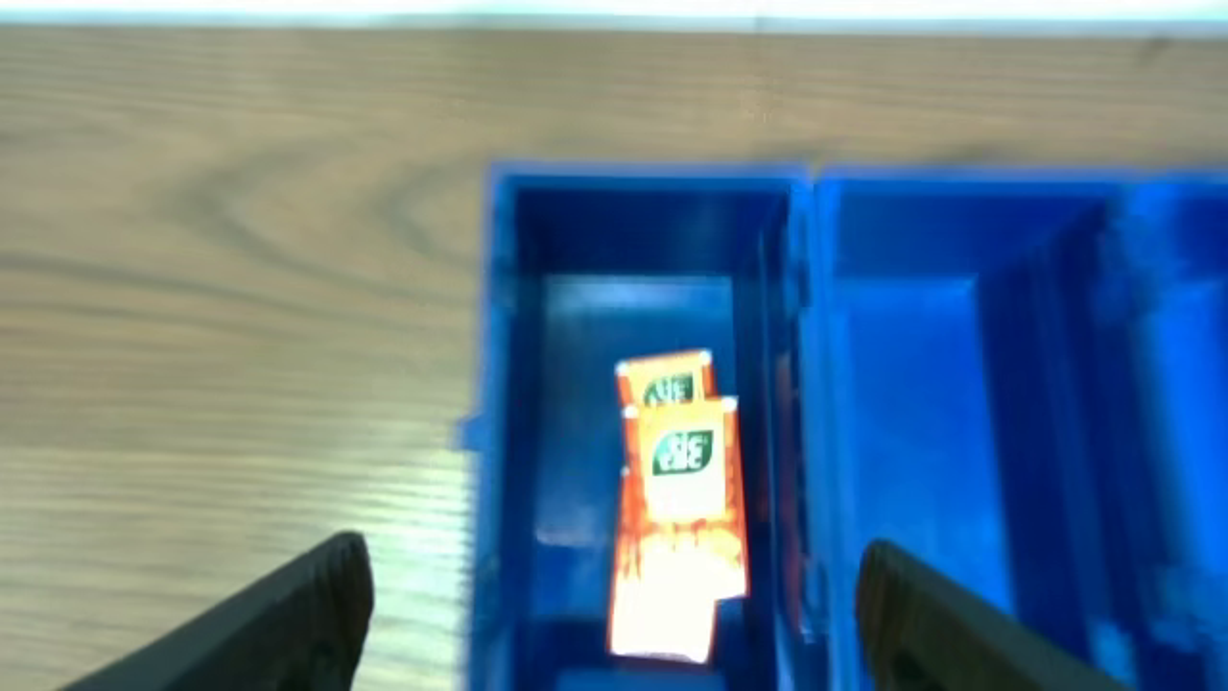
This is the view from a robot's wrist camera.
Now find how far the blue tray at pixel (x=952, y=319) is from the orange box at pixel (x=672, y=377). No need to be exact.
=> 0.13 m
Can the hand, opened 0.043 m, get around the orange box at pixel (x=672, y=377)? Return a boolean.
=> true
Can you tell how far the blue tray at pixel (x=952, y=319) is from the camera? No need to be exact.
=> 0.26 m
